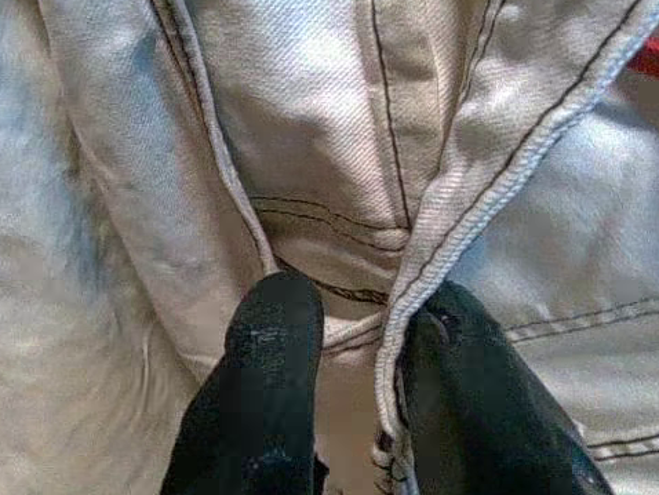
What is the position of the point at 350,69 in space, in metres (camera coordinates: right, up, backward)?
(0.004, 0.030, -0.094)

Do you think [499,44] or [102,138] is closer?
[499,44]

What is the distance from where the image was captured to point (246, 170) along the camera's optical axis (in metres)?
0.11

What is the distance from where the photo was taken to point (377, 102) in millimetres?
96

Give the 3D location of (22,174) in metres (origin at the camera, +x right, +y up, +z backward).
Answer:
(-0.088, 0.021, -0.158)

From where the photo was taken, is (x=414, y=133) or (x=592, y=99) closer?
(x=592, y=99)

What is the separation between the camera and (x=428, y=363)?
0.08 metres

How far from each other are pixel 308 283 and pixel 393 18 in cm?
4.5

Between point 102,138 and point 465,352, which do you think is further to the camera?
point 102,138

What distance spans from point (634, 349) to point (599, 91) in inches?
2.04

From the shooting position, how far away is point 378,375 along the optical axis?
91 millimetres

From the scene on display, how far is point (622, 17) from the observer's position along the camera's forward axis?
0.07m

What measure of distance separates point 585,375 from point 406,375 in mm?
40

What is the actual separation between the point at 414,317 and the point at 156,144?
0.07m

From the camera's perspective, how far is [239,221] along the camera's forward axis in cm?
12.3

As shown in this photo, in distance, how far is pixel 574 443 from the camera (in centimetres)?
6.4

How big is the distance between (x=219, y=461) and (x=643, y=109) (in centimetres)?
7.5

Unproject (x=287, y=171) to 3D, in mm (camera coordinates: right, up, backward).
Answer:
(-8, 15, -108)

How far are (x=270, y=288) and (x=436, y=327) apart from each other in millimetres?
25

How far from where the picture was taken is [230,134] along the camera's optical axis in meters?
0.11

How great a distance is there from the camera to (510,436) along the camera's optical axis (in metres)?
0.06
